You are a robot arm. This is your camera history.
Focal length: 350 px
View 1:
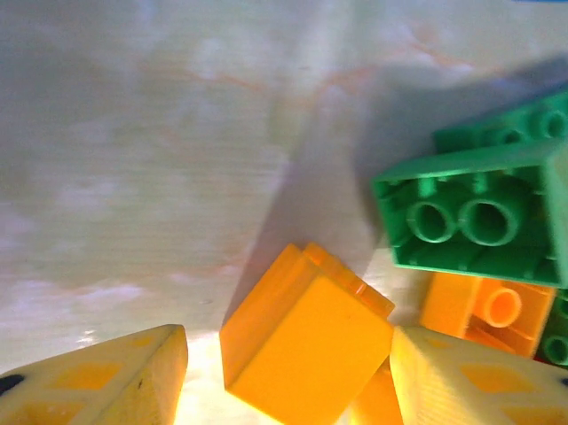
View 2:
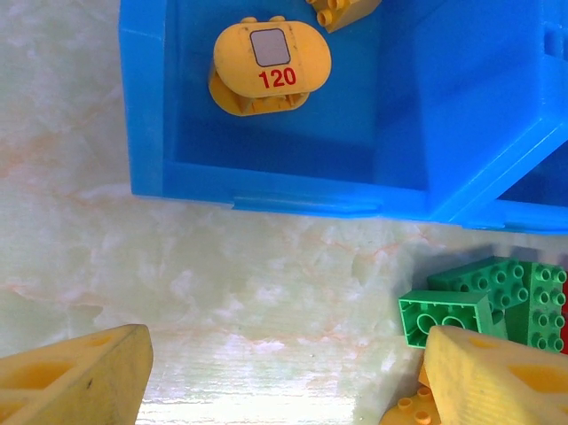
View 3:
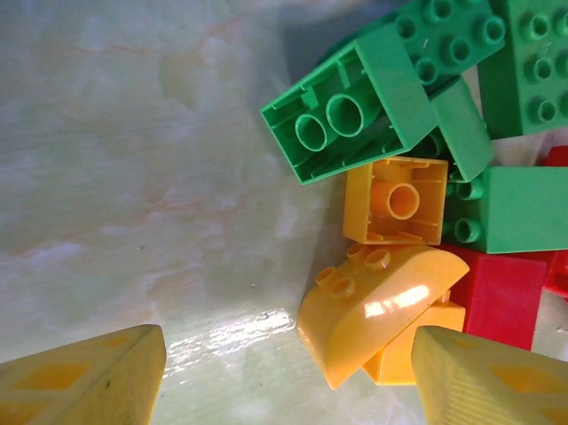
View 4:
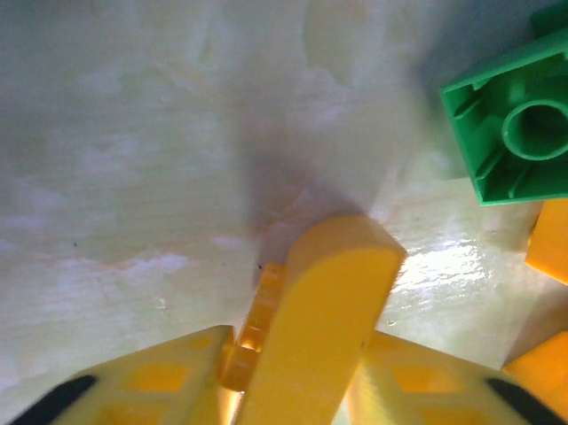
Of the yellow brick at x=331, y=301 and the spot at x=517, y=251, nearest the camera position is the yellow brick at x=331, y=301.
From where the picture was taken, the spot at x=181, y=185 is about 91 mm away.
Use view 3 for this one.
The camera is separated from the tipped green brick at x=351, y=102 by 105 mm.
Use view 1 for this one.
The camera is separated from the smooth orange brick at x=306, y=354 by 90 mm.
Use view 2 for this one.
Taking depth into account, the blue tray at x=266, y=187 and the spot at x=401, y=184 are 83 mm apart.
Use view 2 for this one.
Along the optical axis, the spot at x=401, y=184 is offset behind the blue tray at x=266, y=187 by 39 mm.
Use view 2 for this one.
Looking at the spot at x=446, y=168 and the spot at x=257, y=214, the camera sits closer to the spot at x=446, y=168.
